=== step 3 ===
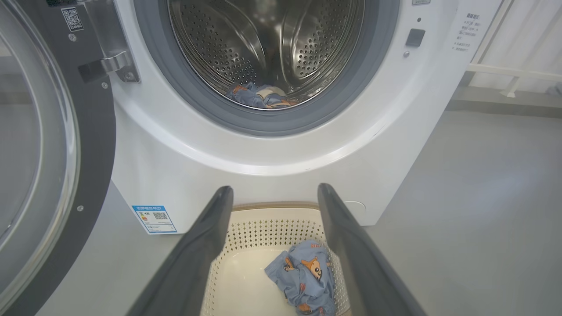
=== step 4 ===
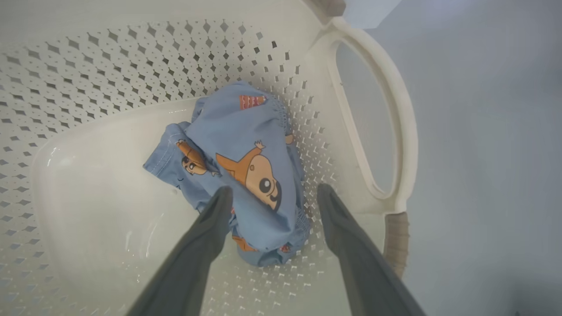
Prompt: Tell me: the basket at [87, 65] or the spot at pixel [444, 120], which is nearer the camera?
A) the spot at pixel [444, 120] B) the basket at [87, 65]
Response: B

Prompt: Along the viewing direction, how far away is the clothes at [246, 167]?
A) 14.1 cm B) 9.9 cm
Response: A

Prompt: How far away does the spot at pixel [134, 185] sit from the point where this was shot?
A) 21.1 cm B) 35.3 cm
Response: A

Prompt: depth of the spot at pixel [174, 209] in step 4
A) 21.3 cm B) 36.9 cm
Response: A

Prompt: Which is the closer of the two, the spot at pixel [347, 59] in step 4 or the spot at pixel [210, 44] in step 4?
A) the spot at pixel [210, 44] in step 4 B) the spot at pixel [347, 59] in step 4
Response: A

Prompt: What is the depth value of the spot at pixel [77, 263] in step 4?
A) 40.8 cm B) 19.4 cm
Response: B

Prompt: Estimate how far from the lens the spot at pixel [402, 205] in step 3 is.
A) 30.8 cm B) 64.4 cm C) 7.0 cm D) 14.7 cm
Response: B

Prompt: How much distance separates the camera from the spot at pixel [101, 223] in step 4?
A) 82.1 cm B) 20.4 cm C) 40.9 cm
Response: B

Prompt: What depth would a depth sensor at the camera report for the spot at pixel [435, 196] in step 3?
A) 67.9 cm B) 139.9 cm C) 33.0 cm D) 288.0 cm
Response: A

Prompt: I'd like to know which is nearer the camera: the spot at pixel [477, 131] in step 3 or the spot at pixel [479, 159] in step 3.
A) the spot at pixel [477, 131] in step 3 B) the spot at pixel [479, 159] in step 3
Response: B

